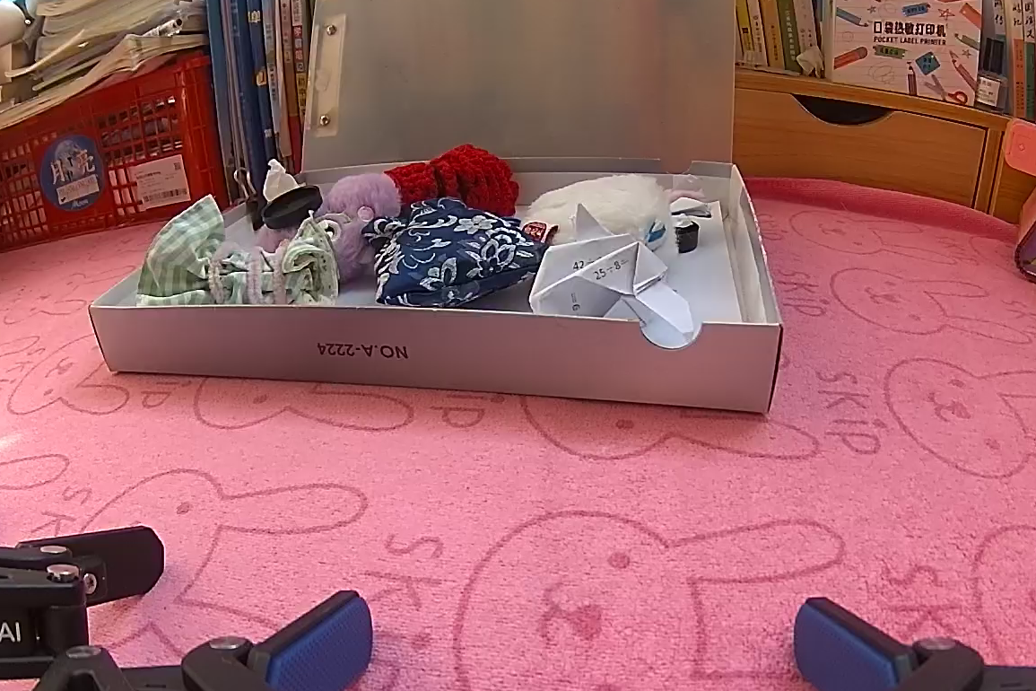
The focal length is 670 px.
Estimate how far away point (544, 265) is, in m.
0.256
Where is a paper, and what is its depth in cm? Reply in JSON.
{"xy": [604, 271], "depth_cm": 25.2}
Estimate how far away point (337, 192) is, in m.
0.311
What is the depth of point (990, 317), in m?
0.304
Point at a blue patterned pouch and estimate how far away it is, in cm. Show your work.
Pixel: (444, 251)
Endpoints: (375, 265), (528, 236)
Apparent size = √((528 - 375)² + (265 - 236)²) = 156 px
Actual size ≈ 6.6 cm
Distance = focal length · actual size / apparent size = 670 · 6.6 / 156 = 28.3 cm
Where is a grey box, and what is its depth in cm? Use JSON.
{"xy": [574, 48], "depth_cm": 40.2}
